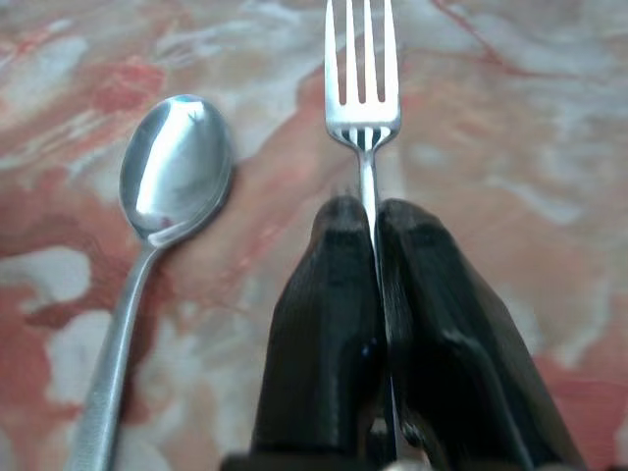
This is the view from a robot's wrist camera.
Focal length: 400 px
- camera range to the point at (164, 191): 0.128 m
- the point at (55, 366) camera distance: 0.109 m
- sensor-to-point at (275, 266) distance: 0.117 m
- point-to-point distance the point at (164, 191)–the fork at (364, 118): 0.073 m
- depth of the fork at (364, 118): 0.138 m
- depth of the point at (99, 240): 0.131 m
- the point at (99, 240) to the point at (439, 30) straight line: 0.189 m
